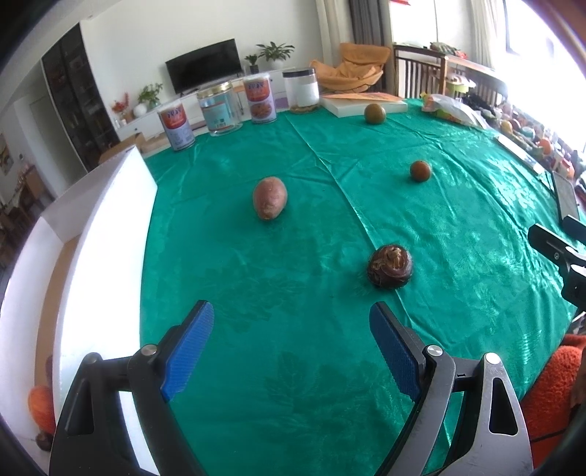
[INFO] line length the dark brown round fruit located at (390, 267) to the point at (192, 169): 0.385 metres
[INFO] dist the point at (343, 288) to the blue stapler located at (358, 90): not in frame
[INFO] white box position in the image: (110, 238)
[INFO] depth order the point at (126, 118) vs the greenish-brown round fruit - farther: the point at (126, 118)
